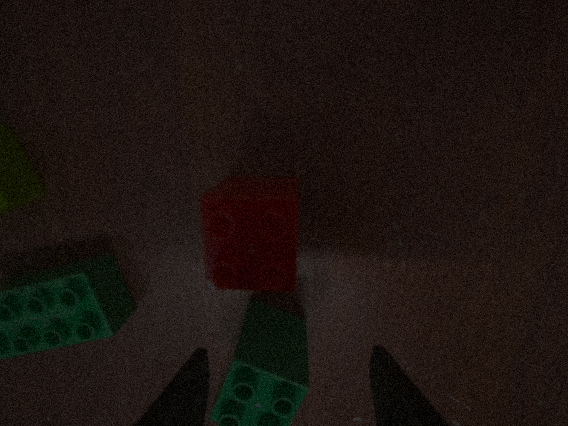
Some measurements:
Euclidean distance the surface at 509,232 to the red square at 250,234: 12.5 cm
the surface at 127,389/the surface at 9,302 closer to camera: the surface at 9,302
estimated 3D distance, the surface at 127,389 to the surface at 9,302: 7.4 cm
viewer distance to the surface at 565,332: 13.7 cm
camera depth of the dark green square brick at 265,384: 10.4 cm
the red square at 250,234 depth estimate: 8.6 cm
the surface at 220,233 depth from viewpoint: 8.6 cm
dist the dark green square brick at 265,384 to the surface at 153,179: 9.5 cm
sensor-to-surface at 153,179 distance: 12.4 cm
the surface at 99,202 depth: 12.8 cm
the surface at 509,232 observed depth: 12.4 cm
